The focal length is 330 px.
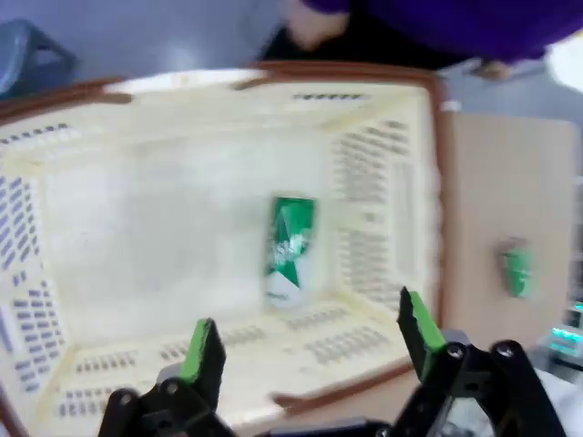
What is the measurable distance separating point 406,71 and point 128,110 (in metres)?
0.20

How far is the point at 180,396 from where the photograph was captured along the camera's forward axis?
0.300ft

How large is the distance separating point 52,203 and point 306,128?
1.084ft

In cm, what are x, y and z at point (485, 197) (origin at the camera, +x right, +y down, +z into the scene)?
(35.8, -5.1, 53.9)

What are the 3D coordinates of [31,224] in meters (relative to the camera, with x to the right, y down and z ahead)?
(-0.285, 0.000, 0.284)

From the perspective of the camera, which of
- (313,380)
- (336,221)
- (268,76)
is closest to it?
(268,76)

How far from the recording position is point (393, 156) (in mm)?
290

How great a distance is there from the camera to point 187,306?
38.5 cm

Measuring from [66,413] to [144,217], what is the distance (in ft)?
0.77

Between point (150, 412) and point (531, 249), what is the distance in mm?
796

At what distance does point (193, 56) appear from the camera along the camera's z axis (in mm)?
1051

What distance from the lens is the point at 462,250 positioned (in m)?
0.53

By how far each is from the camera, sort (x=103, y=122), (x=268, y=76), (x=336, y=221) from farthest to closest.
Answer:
(x=336, y=221)
(x=103, y=122)
(x=268, y=76)

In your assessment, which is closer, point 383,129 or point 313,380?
point 313,380

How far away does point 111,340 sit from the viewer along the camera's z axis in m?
0.35

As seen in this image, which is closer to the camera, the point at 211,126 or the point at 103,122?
the point at 103,122

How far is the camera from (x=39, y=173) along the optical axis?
30.7 centimetres

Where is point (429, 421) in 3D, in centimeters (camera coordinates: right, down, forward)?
(3.6, 5.1, 7.0)

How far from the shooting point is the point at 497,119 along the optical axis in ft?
1.76

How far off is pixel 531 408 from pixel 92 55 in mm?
1343

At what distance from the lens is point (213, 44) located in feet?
3.50

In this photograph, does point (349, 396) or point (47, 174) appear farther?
point (47, 174)

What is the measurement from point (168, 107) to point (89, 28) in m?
1.15
